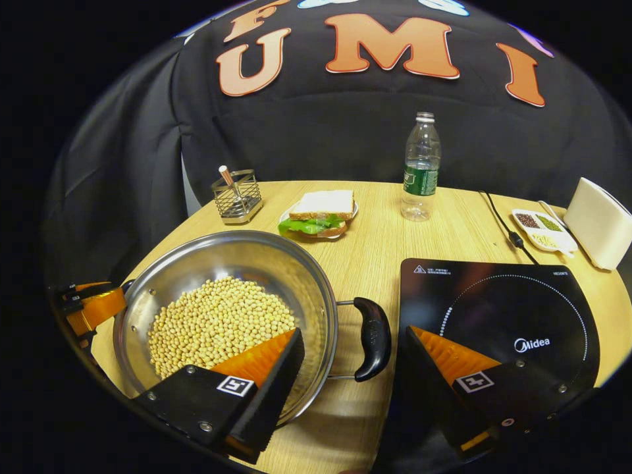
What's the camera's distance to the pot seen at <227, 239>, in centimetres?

25.8 cm

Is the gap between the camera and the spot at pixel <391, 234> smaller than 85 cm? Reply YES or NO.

YES

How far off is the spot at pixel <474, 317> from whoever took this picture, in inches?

5.4 in

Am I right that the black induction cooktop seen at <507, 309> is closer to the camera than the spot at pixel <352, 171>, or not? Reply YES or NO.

YES

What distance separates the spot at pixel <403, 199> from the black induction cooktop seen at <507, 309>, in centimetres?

28.9 cm

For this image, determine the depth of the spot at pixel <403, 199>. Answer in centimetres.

36.7 cm

